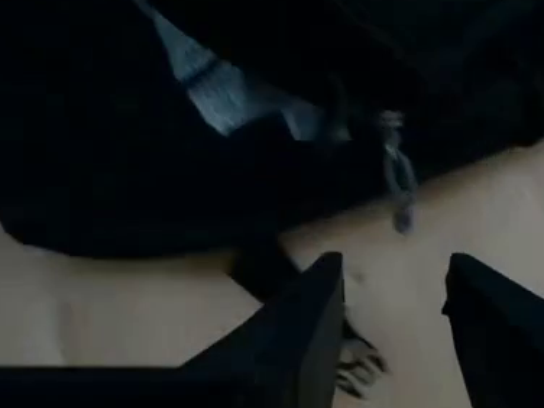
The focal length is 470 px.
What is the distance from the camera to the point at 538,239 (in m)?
0.238

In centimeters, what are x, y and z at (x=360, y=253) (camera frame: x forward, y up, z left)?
(24.2, -2.6, -4.7)

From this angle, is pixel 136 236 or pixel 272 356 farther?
pixel 136 236

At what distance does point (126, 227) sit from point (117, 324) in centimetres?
4.8

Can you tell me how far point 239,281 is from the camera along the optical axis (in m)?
0.242

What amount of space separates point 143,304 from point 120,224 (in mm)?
43

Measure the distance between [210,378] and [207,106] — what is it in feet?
0.827

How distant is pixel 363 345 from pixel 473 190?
10.5 cm

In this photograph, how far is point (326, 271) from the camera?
9.4 cm

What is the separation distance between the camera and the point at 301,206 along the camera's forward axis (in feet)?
0.820

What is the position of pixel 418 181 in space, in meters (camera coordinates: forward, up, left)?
(0.250, 0.012, -0.081)

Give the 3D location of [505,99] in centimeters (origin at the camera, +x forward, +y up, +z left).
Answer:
(24.7, 5.9, -13.2)

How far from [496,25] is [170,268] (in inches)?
8.91

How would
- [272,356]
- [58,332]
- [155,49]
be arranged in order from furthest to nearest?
[155,49] > [58,332] > [272,356]

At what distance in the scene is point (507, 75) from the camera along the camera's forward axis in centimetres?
25.1

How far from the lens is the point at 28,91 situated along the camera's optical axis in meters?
0.291

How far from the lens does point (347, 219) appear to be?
0.249m

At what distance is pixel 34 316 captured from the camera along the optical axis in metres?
0.243

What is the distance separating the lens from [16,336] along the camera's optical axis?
0.240 metres

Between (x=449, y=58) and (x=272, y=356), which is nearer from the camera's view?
(x=272, y=356)

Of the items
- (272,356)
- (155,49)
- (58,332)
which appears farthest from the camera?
(155,49)

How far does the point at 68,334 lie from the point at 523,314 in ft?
0.722
